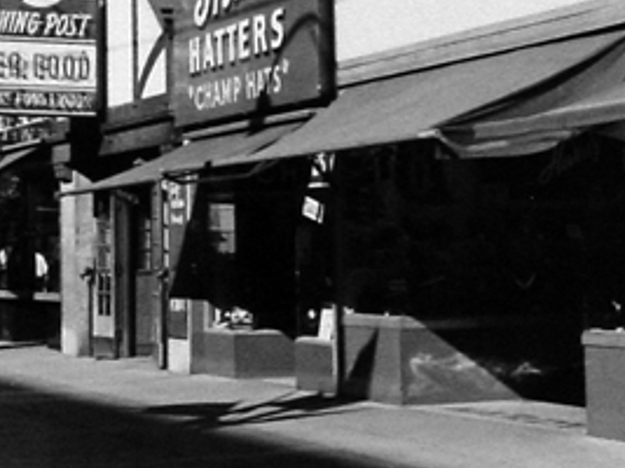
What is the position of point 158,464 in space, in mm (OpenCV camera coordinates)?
(-1114, 1659, 12602)

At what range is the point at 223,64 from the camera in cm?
1974

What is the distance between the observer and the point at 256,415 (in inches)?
624

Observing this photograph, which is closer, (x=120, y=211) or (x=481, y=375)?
(x=481, y=375)

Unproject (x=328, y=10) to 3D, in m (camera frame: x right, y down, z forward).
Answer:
(0.17, -2.26, 17.60)

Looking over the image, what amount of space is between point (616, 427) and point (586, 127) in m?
2.71

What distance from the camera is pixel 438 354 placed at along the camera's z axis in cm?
1627

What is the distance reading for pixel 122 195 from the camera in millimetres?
23609

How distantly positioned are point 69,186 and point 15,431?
1029 cm

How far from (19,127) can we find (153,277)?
5114 mm

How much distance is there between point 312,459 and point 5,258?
1722cm

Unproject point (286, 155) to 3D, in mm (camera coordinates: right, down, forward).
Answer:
(-221, -674, 14979)

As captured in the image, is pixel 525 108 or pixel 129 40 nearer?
pixel 525 108

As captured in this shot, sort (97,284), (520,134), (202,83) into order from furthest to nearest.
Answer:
(97,284)
(202,83)
(520,134)

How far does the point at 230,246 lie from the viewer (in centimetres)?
2064

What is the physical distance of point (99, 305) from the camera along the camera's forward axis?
24.4 metres

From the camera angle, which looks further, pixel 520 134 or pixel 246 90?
pixel 246 90

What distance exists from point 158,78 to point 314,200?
4.97 meters

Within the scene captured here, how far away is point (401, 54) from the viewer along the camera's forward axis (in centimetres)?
1609

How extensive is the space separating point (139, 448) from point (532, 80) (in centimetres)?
415

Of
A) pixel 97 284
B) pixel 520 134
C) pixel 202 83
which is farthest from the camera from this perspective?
pixel 97 284

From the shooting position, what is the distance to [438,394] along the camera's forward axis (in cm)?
1624

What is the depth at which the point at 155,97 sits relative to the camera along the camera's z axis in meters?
22.2
